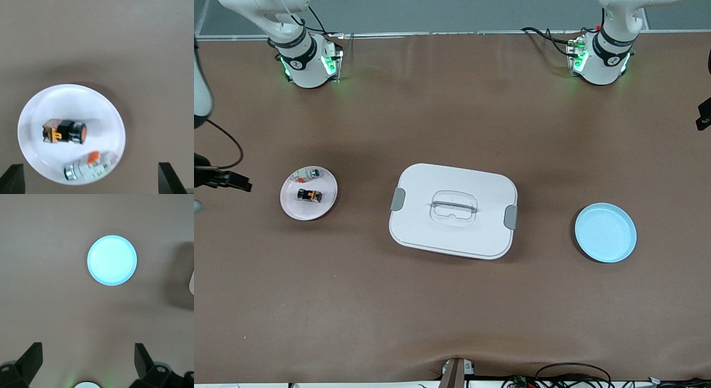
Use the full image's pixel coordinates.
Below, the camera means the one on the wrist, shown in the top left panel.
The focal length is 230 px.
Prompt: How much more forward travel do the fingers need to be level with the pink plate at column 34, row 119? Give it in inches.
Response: 9.2 in.

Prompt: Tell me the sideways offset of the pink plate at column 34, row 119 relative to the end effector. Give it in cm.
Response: 11.2 cm left.

